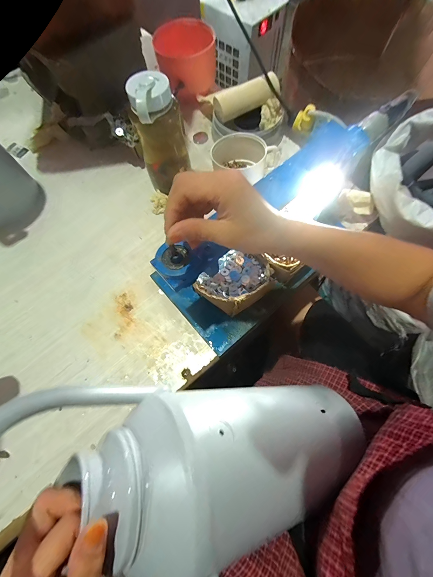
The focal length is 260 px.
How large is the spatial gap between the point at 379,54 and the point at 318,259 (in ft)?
5.27

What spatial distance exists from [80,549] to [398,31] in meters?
1.80

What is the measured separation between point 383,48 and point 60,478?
186.3cm

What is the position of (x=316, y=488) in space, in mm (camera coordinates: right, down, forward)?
(108, 216, 280)

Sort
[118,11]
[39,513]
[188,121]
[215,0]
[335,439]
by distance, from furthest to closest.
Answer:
[215,0] > [188,121] > [118,11] > [335,439] > [39,513]

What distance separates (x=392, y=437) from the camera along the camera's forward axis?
0.869 ft

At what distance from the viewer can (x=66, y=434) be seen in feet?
1.38

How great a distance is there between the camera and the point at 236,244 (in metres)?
0.25

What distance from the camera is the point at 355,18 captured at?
1161mm

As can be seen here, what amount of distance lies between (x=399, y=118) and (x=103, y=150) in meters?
0.63

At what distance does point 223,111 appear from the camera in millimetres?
567

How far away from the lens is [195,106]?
0.67 meters

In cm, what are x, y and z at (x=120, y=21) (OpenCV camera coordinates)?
(-18.3, -51.2, 49.7)

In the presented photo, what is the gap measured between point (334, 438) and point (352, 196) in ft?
1.37

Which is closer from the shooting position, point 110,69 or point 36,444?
point 36,444

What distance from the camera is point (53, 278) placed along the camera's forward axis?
0.52 m

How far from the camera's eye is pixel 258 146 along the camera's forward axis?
54.0cm

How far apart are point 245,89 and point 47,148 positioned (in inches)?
19.46

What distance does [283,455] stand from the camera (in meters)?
0.26

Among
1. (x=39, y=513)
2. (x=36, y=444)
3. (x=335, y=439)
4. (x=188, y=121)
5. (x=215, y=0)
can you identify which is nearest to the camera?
(x=39, y=513)

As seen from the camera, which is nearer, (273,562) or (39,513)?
(39,513)

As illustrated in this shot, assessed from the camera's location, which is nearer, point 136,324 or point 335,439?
point 335,439

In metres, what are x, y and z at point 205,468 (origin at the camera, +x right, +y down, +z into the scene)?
(-0.009, 0.148, 0.213)
